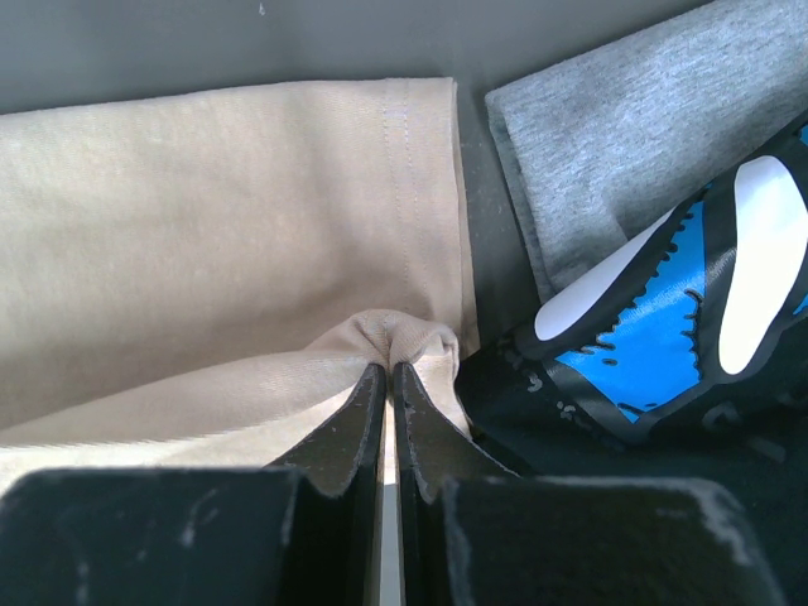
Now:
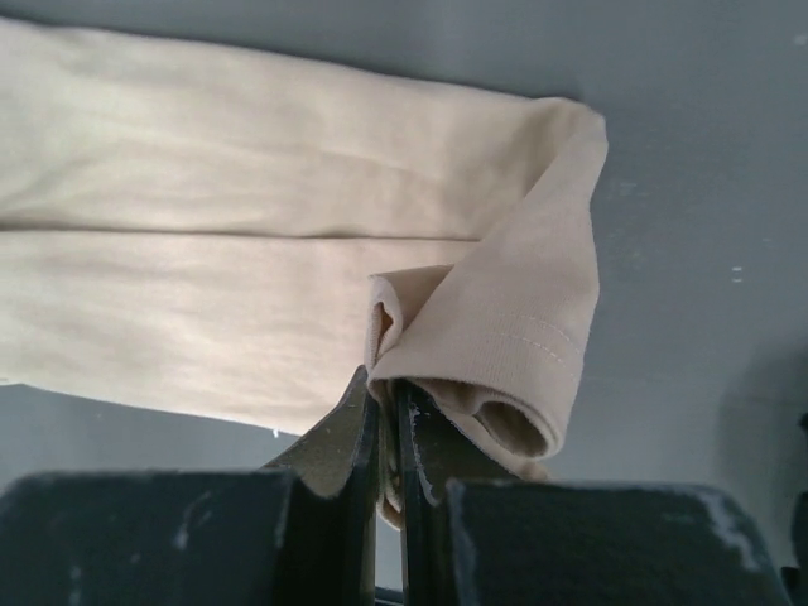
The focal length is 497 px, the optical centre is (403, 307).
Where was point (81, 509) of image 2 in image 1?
on the gripper
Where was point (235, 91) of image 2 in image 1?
out of view
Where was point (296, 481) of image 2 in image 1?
on the gripper
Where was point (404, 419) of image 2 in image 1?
on the gripper
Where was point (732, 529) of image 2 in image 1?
on the gripper
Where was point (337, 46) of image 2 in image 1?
out of view
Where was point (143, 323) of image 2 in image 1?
out of view
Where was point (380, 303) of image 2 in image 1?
moved
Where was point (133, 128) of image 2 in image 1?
out of view
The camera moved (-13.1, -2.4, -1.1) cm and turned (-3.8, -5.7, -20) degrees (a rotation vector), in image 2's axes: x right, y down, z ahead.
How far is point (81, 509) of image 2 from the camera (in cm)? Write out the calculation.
Match in image 1: it moves with the camera, so can't triangulate
Depth by eye ≈ 3.2 cm
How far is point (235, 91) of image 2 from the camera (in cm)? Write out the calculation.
Match in image 1: out of view, so can't triangulate
Depth by eye ≈ 20.7 cm
